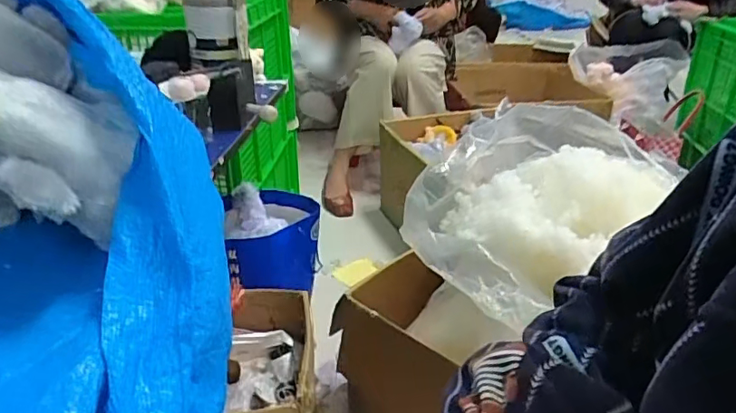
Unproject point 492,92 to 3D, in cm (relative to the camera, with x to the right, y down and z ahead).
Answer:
(50.3, -45.9, 217.5)

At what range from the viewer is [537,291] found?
25.74 inches

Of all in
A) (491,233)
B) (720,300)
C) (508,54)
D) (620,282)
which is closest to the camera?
(720,300)

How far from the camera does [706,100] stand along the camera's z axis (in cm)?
168.4

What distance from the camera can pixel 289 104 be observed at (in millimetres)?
1521

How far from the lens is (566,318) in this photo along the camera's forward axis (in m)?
0.338

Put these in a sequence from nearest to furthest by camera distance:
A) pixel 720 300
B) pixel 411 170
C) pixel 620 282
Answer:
pixel 720 300 < pixel 620 282 < pixel 411 170

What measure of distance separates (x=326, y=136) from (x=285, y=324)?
1.503 metres

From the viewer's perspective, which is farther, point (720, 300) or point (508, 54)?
point (508, 54)

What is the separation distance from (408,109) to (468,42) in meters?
0.806

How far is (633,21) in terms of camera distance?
2151mm

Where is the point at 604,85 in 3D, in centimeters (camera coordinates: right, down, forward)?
(90.1, -46.2, 206.0)

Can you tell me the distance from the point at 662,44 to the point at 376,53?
1152 mm

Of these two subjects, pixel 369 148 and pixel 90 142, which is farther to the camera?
pixel 369 148

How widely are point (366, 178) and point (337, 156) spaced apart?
0.279 meters

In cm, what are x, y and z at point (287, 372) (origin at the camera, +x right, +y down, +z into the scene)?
(-13.2, 27.3, 88.6)

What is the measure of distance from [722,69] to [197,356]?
1804 millimetres

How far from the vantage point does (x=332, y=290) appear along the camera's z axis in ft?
4.489

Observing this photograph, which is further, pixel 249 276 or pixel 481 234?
pixel 249 276

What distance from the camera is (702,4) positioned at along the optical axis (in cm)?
202.9

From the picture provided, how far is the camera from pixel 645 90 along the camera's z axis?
207.0 cm

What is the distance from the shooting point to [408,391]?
801 mm

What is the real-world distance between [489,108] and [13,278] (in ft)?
4.928
